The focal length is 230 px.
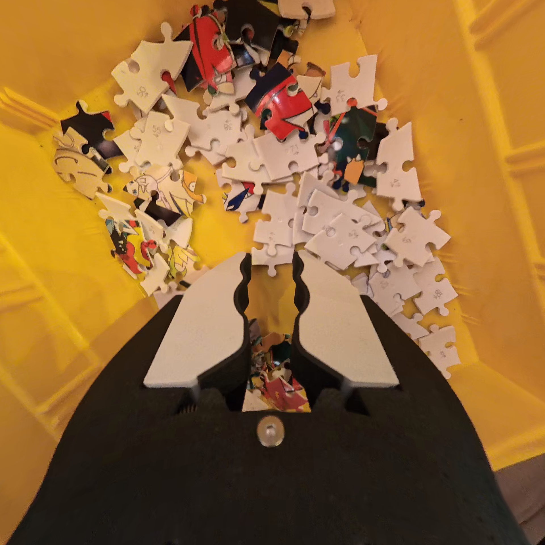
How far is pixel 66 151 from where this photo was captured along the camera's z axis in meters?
0.13

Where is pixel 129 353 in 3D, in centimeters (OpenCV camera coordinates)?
(-4.4, 2.5, 7.0)

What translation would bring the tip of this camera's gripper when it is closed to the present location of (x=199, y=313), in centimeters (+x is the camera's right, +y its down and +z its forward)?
(-2.7, 2.6, -5.8)

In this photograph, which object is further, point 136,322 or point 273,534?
point 136,322

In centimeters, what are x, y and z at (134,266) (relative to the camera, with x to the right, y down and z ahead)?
(-8.5, -0.4, 14.0)

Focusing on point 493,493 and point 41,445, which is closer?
point 493,493

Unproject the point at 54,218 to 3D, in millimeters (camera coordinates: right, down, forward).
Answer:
(-113, -28, 119)

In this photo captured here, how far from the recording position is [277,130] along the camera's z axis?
0.394 ft

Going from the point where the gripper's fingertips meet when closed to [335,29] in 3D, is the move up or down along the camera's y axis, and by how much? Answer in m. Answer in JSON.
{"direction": "up", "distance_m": 0.116}

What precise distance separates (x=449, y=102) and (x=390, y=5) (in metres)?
0.05

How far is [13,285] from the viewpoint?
92 millimetres

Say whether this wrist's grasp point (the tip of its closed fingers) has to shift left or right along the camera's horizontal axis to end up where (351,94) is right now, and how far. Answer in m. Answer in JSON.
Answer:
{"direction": "right", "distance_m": 0.041}

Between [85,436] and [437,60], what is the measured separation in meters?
0.17

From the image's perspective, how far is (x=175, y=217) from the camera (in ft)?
0.44

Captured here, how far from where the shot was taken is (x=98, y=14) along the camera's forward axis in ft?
0.32

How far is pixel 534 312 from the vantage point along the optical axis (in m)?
0.11

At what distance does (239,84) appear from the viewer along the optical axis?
120 mm

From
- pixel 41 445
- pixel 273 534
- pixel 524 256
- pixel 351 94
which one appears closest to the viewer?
pixel 273 534

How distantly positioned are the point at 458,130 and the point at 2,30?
186mm

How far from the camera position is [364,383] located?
62 millimetres

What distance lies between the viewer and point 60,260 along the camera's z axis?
0.370 ft

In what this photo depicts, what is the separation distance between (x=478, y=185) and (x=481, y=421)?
133 millimetres

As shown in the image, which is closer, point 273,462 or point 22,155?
point 273,462

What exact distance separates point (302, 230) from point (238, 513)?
117mm

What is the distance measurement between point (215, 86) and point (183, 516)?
15.8 cm

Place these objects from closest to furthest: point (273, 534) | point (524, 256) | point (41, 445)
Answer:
point (273, 534) < point (41, 445) < point (524, 256)

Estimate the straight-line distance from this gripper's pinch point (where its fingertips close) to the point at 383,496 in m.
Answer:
0.12
